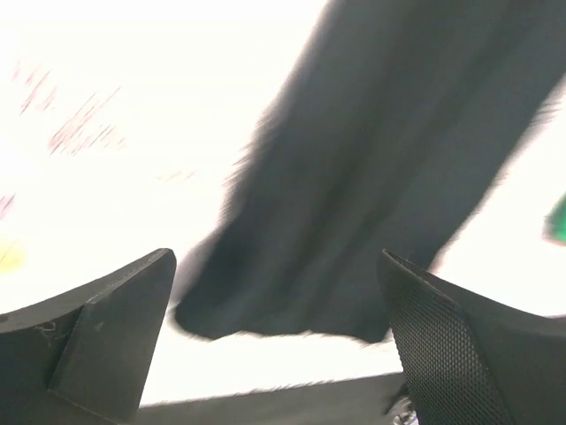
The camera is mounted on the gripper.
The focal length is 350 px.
Should the hand be moved left or right to match up with the black cloth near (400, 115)?

Right, no doubt.

Measured only along the gripper's pointing direction, how far away from the fingertips is the black cloth? A rough figure will do.

11 centimetres forward.

